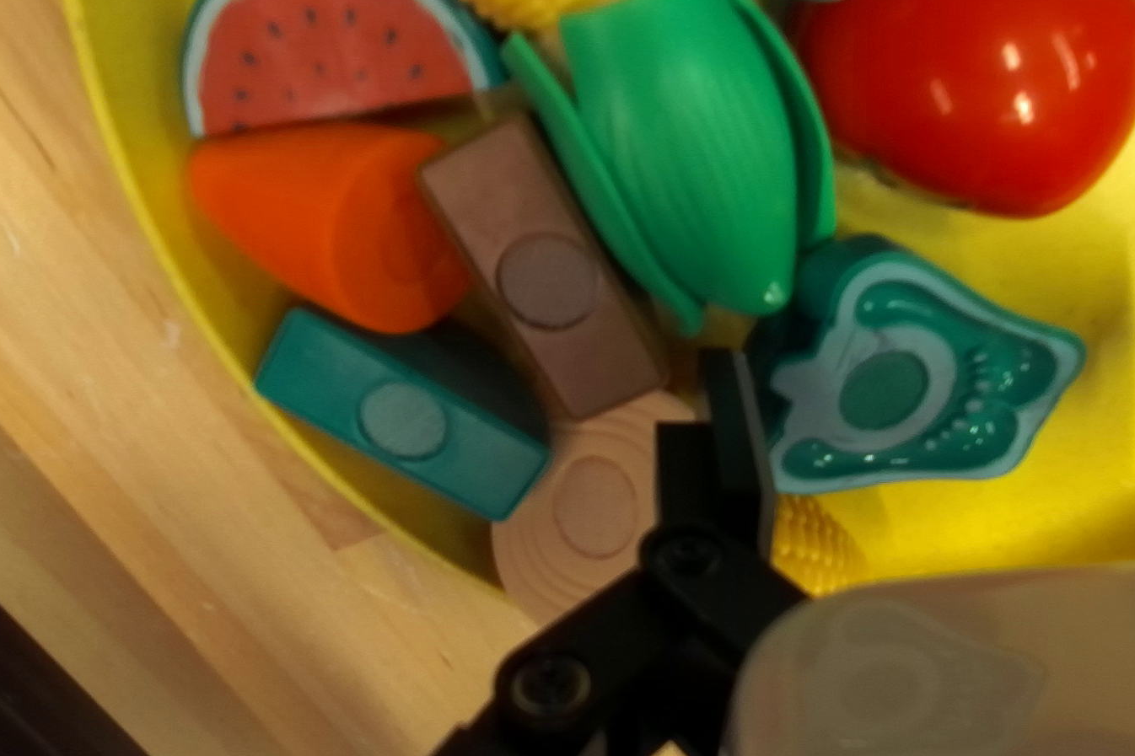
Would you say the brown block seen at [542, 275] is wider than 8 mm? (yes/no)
Yes.

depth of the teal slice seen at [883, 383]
15.7 cm.

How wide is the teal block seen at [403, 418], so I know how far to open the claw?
2.8 cm.

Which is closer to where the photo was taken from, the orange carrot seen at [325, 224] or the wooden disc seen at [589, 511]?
The orange carrot.

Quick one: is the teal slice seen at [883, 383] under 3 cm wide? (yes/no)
No.

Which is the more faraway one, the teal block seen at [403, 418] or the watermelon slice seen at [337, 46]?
The teal block.

